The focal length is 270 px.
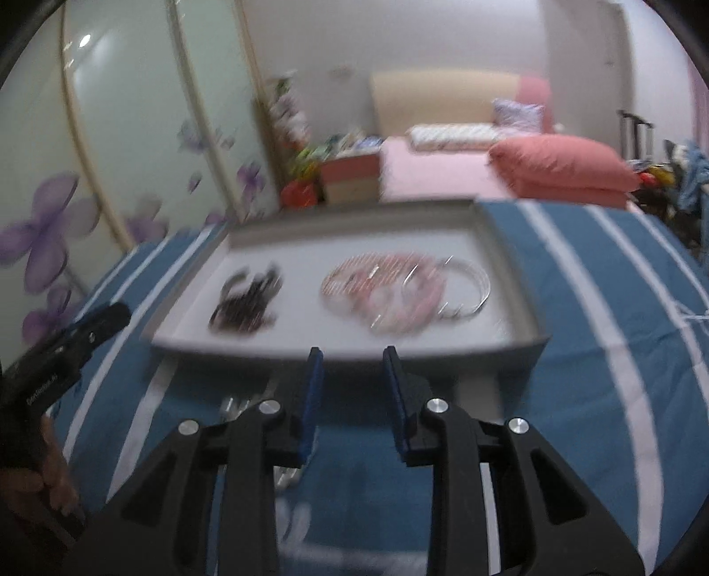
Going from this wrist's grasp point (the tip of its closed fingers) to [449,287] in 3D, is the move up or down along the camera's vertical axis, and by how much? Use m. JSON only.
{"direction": "up", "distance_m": 0.038}

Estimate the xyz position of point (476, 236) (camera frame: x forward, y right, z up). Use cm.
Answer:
(27.2, 13.4, 5.7)

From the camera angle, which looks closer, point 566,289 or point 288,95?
point 566,289

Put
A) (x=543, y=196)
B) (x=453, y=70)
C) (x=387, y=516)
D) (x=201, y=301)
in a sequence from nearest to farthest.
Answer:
(x=387, y=516) < (x=201, y=301) < (x=543, y=196) < (x=453, y=70)

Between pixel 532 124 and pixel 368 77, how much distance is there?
1.318 metres

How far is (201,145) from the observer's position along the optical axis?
1225 millimetres

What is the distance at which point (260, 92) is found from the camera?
1.691 meters

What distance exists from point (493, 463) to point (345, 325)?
16.2 cm

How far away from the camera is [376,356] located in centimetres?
14.7

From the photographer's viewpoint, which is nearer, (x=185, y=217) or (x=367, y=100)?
(x=185, y=217)

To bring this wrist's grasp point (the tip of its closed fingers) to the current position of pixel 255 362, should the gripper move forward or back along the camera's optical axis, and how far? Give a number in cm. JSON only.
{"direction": "forward", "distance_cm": 4.0}

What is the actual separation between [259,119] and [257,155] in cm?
34.7

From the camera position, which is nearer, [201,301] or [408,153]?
[201,301]

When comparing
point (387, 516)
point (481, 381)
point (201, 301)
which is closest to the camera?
point (387, 516)

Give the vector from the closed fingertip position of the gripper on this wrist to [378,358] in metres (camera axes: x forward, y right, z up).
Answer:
(0.017, 0.013, -0.002)

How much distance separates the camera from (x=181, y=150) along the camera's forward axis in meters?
1.074

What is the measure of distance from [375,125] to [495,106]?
3.229 feet

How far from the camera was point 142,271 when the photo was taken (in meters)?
0.393

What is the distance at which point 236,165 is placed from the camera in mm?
1544

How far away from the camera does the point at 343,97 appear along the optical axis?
176.3 cm

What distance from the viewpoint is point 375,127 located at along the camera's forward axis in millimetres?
1905

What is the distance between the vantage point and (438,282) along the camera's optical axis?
21.2cm

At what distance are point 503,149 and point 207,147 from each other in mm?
1603

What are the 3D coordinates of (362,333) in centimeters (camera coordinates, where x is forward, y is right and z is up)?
(20.6, 0.7, -3.4)

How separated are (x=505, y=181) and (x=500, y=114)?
38.63 inches

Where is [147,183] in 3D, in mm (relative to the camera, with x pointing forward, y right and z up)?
(889, -921, 473)

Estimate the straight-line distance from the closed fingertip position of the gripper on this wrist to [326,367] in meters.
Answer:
0.036
